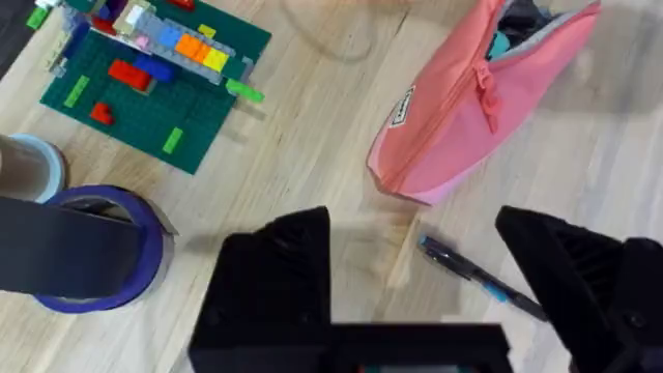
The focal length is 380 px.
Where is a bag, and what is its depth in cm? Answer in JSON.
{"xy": [456, 115], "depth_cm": 28.5}
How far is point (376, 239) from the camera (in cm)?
34.6
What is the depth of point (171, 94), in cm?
35.7
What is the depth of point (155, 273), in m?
0.304
